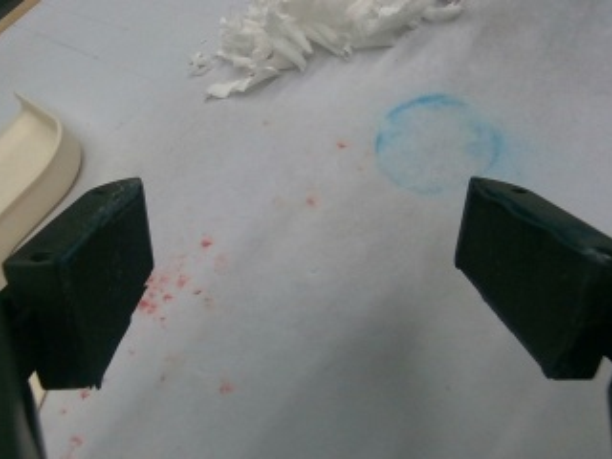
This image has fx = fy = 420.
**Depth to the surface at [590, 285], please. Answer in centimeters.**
Maybe 6.9cm.

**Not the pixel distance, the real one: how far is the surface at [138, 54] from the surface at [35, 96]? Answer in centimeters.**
~8.1cm

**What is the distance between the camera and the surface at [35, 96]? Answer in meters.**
Close to 0.273m.

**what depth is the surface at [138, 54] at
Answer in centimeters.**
Around 26.2cm.

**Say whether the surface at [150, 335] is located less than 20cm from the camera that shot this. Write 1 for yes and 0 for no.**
1

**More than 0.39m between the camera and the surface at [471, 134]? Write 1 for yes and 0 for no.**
0

